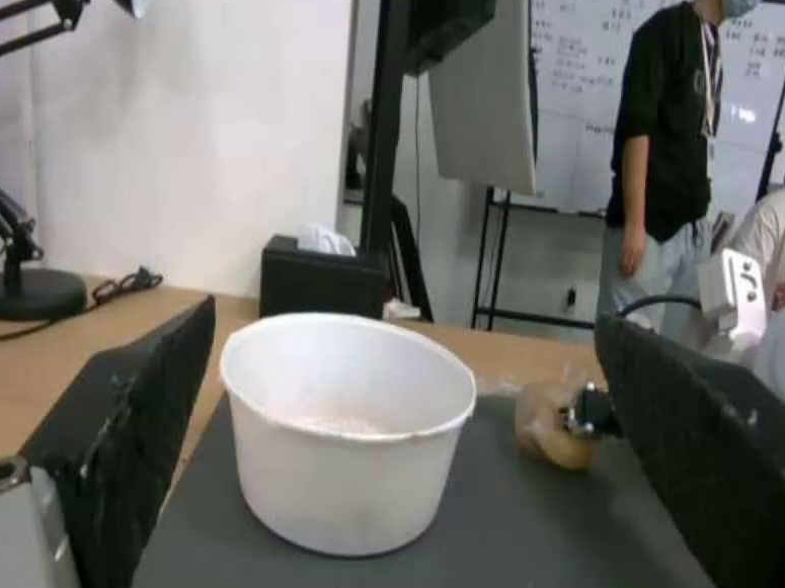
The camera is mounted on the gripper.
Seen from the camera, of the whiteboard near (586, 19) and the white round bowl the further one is the whiteboard.
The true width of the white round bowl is 0.18 m.
